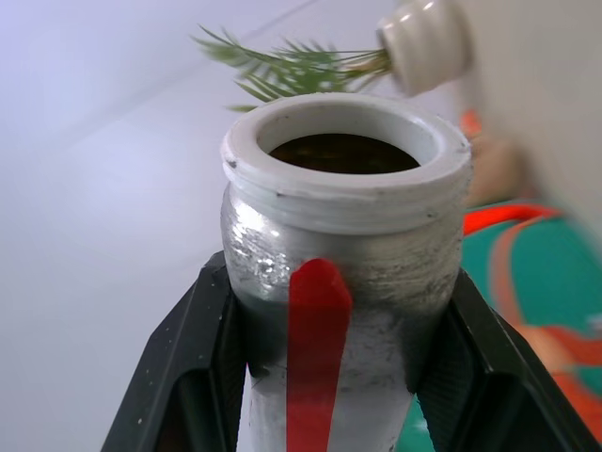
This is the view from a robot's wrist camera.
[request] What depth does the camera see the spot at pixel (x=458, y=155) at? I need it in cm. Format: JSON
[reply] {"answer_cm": 6.1}
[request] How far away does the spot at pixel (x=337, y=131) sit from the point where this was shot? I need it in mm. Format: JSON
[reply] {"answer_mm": 74}
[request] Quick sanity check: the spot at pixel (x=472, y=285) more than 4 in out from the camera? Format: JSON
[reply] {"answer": false}
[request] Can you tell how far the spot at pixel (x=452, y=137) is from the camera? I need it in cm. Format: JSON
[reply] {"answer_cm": 6.6}
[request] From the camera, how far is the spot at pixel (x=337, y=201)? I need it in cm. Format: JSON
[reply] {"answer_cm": 5.3}
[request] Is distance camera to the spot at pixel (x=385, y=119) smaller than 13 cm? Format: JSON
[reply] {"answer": true}
